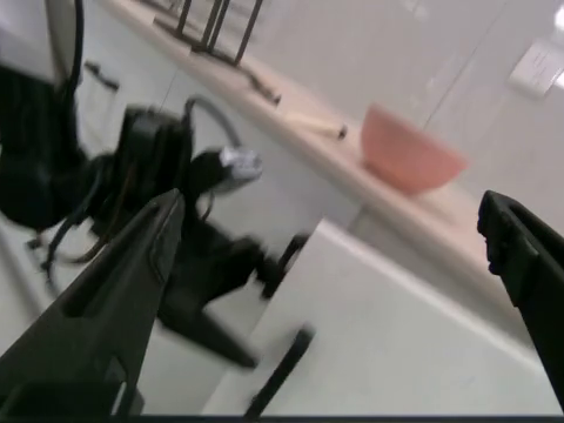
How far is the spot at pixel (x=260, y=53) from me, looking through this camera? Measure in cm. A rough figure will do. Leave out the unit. 128
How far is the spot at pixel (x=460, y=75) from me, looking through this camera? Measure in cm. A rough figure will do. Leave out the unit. 89
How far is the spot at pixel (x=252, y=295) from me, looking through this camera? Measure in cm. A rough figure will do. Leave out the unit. 50
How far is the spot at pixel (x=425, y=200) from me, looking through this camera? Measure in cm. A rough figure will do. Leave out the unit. 48
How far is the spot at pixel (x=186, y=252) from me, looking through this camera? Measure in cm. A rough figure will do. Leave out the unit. 29
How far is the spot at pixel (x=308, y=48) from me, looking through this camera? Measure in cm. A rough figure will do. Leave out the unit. 116
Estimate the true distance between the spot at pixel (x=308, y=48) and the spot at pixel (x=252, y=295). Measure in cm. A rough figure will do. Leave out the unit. 90
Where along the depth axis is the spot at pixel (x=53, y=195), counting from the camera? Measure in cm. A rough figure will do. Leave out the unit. 30
